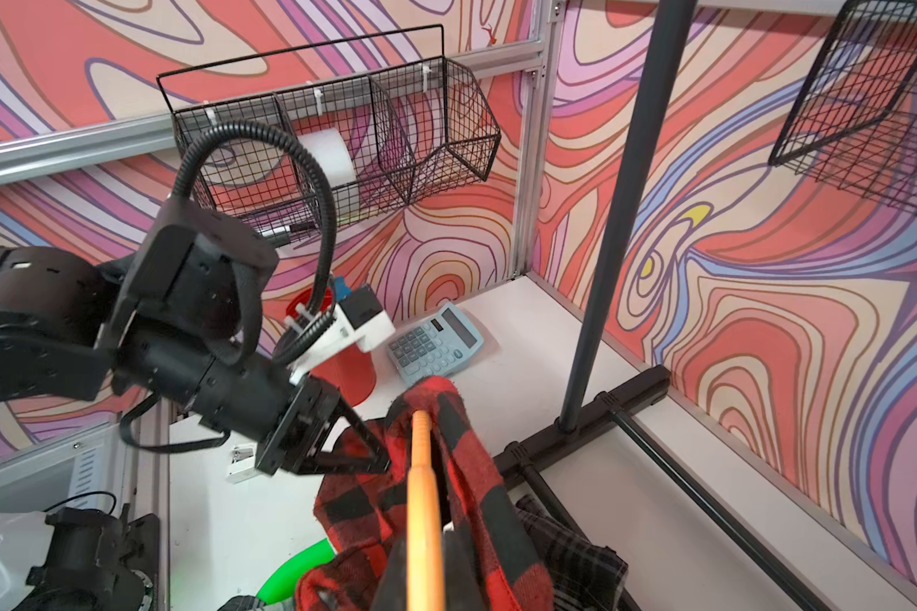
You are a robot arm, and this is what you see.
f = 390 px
More than 0.09 m wide: is that true of the calculator? Answer in JSON. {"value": true}
Along the viewing direction, how far away is the grey plaid shirt? Measure in meters. Answer in JSON. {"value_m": 0.080}
